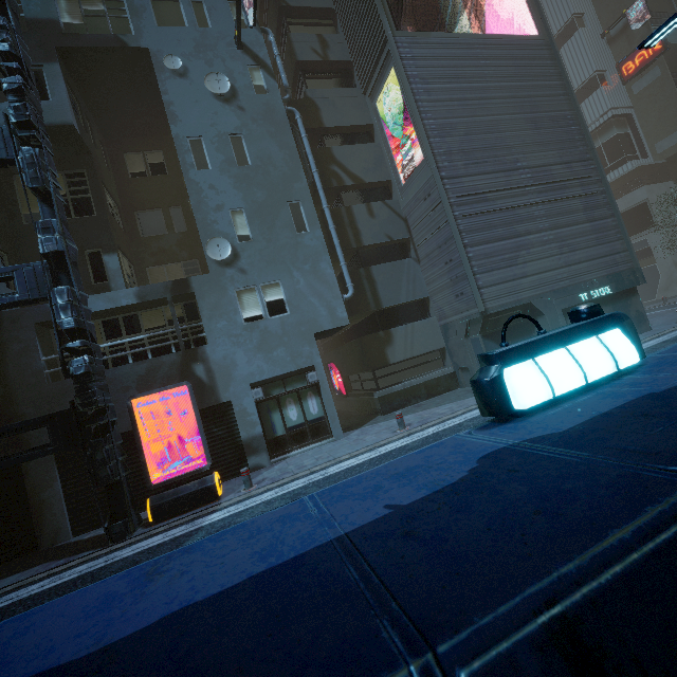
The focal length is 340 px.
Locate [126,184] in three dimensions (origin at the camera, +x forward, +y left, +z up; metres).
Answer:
(15.99, 10.02, 7.27)

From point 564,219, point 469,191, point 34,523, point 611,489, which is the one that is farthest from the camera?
point 564,219

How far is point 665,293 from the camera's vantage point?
3064cm

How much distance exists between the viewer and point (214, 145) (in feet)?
41.9

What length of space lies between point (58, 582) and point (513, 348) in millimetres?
9795

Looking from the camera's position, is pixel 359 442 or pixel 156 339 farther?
pixel 156 339

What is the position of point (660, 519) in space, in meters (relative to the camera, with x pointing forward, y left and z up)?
(0.89, -0.84, -0.48)

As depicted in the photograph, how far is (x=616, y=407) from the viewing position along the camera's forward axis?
1.73 meters

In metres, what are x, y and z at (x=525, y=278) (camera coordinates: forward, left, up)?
(13.91, -7.67, 2.46)

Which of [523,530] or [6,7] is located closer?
[523,530]

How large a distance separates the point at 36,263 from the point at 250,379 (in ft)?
21.7

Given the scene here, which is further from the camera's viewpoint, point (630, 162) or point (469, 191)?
point (630, 162)

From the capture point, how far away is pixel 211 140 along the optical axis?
12.8 m

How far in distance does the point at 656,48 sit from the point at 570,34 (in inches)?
292

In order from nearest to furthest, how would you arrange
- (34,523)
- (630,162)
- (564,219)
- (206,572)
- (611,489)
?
(611,489) → (206,572) → (34,523) → (564,219) → (630,162)

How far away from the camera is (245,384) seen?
1172 centimetres

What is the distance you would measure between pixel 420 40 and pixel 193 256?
13.8 meters

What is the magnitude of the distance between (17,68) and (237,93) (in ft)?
21.9

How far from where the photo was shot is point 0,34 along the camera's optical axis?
9.27 m

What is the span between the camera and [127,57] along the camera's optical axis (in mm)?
12836

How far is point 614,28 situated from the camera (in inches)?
1243

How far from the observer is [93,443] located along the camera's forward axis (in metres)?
8.41

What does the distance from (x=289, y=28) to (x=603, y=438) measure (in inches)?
878
